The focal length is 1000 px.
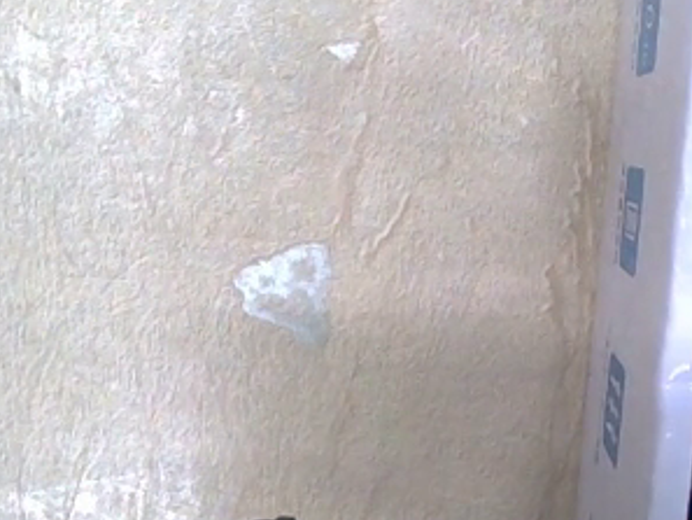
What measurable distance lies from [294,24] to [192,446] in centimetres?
7.5

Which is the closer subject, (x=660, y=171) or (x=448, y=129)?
(x=660, y=171)

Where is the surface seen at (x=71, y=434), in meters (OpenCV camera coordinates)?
(-0.046, 0.031, 0.188)

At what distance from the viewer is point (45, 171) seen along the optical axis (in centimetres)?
18.3

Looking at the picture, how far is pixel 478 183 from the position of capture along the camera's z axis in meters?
0.18

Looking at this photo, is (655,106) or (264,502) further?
(264,502)

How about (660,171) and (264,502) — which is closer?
(660,171)

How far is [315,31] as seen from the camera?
17.8cm

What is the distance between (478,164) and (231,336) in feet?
0.17

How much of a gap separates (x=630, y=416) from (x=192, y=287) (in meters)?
0.08

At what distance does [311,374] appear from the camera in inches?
7.27

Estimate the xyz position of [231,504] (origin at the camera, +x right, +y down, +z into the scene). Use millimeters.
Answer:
(-20, 45, 188)

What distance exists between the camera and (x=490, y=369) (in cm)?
18.3

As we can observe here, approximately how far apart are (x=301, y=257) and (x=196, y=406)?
0.03 metres

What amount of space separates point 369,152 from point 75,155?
47 millimetres

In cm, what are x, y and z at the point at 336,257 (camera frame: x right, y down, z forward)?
(-0.1, 0.0, 18.2)

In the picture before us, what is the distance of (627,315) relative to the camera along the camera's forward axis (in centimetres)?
13.6

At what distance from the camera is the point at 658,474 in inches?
4.90

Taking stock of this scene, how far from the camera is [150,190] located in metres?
0.18

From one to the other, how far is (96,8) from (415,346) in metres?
0.07

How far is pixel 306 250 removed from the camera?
18.2 centimetres
